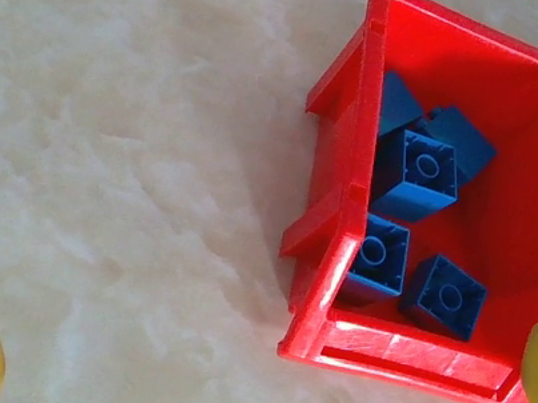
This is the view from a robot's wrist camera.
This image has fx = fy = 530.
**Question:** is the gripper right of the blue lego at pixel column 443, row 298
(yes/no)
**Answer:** No.

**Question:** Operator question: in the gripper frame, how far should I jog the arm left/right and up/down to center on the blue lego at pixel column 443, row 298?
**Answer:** Move 93 millimetres right and 112 millimetres down.

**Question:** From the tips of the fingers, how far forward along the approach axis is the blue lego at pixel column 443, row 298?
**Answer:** 141 millimetres in the pointing direction.

